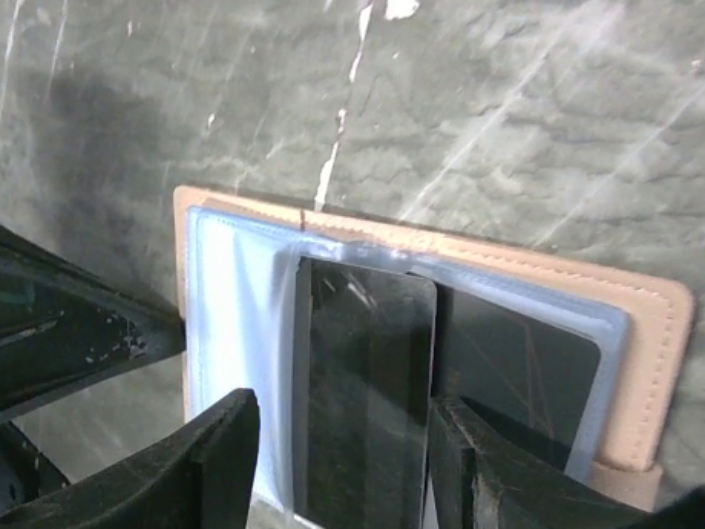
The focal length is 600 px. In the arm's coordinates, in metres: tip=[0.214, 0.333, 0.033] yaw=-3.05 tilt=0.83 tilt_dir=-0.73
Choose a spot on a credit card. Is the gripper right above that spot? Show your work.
Credit card: pixel (363, 413)
Going straight down, the gripper lands at: (392, 377)
Error right in the picture ≈ -0.009 m
Error up in the picture ≈ -0.012 m
Picture right, in the arm's axes = (cos(yaw), sin(yaw)) = (cos(-3.05), sin(-3.05)) = (-0.996, -0.091)
Picture up, in the arm's axes = (-sin(yaw), cos(yaw)) = (0.091, -0.996)
Move = error right × picture right + error up × picture up = -0.009 × (-0.996, -0.091) + (-0.012) × (0.091, -0.996) = (0.008, 0.013) m
Target = tip + move = (0.214, 0.333) + (0.008, 0.013) = (0.222, 0.346) m
Distance to move = √(0.008² + 0.013²) = 0.015 m
Lined up (within 0.02 m)? 0.015 < 0.02, so yes
